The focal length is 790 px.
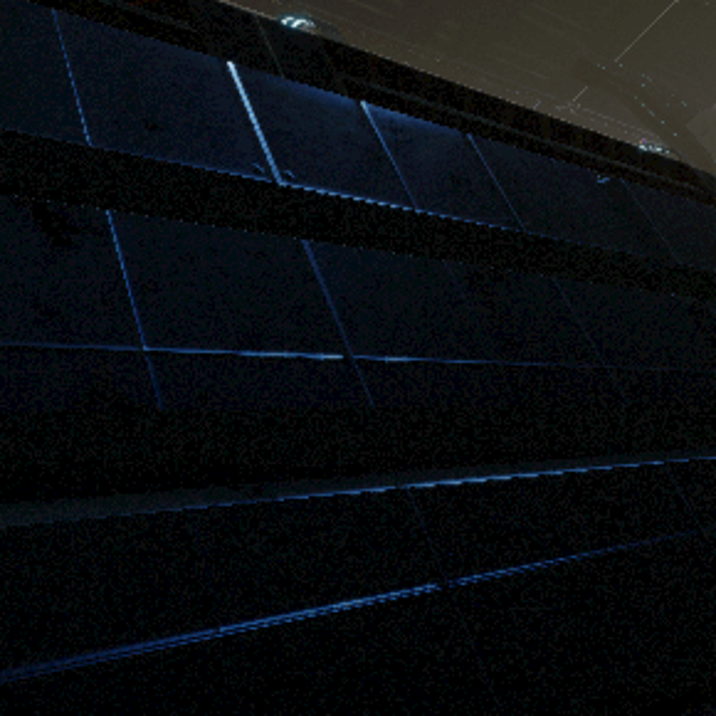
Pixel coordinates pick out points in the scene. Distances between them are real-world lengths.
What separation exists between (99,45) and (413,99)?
3.12 m

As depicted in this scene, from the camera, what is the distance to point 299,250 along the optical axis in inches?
108

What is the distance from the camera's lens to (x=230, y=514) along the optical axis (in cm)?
195

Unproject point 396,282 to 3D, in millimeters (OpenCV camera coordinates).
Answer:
(127, -288, 2997)

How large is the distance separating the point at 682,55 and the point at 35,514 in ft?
85.8

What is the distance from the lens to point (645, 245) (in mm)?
4986

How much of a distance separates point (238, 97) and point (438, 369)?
1.32 m

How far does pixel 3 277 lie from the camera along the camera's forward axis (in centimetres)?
190

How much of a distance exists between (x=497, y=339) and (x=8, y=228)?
6.30 ft

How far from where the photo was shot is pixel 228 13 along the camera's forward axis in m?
4.54

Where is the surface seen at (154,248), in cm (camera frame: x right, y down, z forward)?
(-62, -33, 230)

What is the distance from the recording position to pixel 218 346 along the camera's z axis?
224cm

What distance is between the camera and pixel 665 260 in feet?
16.2

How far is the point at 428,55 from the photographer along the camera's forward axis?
20.1m

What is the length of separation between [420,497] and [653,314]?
2355 millimetres

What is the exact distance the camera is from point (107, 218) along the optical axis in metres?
2.24

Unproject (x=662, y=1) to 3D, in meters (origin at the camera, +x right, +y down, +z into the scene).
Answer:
(7.81, -9.38, 21.62)
